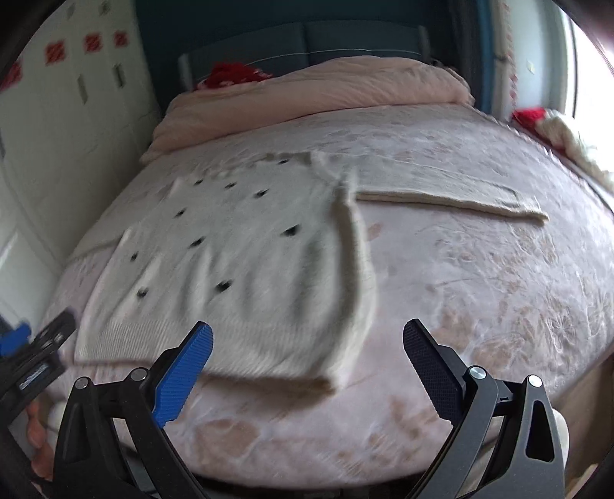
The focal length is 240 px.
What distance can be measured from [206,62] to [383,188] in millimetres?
1817

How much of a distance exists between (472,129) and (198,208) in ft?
3.429

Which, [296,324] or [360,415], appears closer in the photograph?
[360,415]

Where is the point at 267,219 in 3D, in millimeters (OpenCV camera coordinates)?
(-71, -68, 428)

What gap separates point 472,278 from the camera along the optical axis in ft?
0.900

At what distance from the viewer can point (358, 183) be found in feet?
1.550

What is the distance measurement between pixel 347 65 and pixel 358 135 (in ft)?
2.612

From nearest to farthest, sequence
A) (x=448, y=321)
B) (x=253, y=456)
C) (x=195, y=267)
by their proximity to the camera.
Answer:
(x=253, y=456) < (x=448, y=321) < (x=195, y=267)

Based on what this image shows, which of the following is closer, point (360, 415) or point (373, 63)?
point (360, 415)

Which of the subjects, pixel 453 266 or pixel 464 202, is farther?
pixel 464 202

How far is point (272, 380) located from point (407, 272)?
22.0 centimetres

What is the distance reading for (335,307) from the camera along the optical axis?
0.286 meters

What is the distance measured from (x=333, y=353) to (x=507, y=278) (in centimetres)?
28.1

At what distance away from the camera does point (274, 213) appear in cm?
43.6

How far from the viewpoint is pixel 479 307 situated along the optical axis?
244 millimetres

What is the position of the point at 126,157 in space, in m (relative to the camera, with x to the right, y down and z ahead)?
(-1.334, -0.742, 1.284)

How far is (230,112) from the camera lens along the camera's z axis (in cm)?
85.2

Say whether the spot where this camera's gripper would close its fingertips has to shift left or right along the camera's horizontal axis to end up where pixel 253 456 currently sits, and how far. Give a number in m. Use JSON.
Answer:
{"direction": "left", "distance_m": 0.055}

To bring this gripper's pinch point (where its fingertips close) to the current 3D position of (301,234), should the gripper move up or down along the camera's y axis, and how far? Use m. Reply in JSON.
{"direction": "up", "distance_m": 0.073}

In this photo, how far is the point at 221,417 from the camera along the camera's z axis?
206mm

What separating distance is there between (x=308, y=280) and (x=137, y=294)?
302 millimetres

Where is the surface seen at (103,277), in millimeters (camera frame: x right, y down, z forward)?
(-451, 46, 386)

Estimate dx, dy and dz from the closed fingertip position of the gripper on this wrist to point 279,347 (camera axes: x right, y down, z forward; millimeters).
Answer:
(-32, 69, 132)

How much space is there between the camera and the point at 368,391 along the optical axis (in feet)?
0.695

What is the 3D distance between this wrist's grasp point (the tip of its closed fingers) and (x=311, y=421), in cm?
14.7

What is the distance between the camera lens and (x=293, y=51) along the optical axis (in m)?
1.257

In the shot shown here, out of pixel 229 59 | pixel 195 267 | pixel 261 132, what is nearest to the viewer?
pixel 195 267
